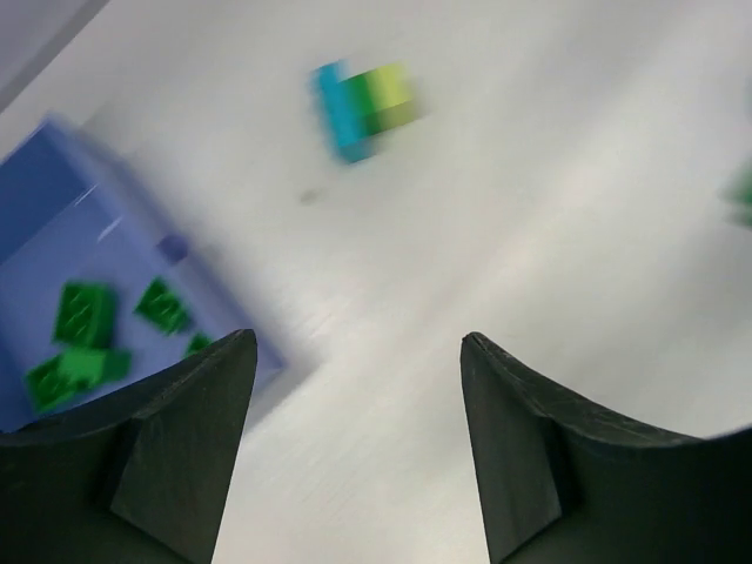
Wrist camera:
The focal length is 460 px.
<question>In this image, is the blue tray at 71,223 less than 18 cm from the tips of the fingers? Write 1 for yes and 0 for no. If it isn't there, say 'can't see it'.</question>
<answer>0</answer>
